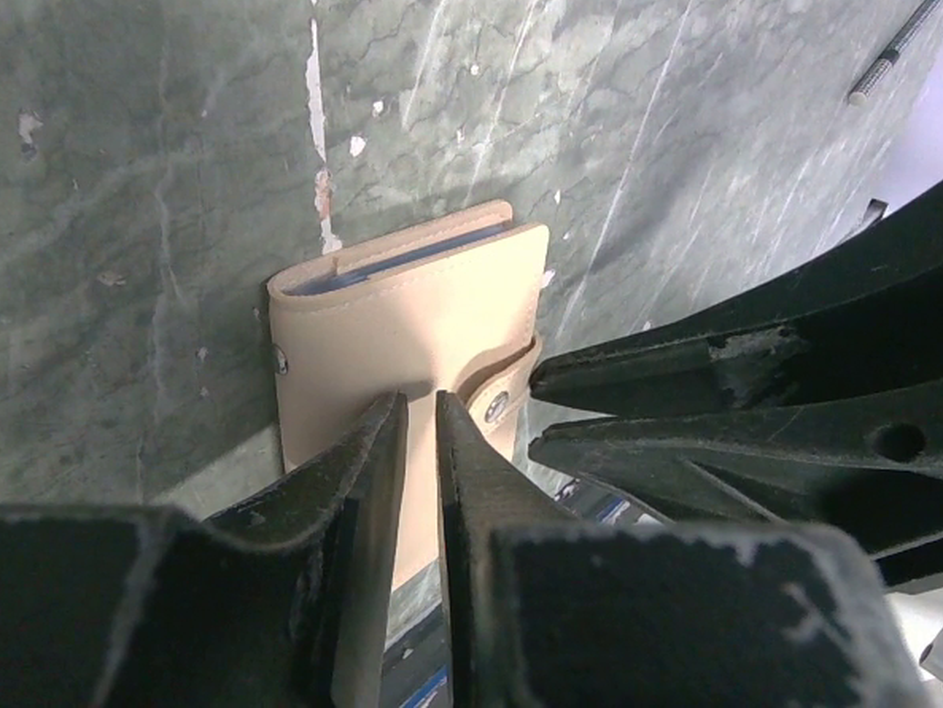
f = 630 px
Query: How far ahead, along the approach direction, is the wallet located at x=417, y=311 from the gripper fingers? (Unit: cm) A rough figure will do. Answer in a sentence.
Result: Ignoring sideways offset, the wallet located at x=417, y=311 is ahead of the fingertips along the tool axis by 1 centimetre.
